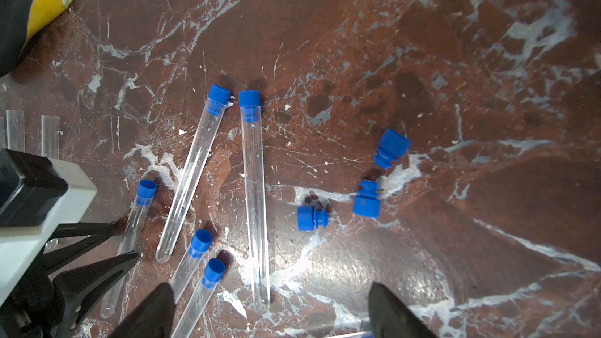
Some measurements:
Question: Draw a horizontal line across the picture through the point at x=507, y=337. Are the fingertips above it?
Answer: yes

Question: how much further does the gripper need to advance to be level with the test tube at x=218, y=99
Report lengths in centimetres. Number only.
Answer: 11.8

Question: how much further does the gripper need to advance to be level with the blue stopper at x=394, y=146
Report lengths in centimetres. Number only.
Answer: 6.8

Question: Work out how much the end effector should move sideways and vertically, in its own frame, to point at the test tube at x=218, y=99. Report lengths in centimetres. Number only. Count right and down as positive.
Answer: [-4.0, -4.0]

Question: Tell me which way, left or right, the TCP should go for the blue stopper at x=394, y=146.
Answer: right

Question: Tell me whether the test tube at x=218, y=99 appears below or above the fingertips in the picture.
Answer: above

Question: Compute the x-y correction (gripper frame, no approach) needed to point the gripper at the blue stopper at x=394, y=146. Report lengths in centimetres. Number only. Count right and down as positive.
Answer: [7.2, -2.8]

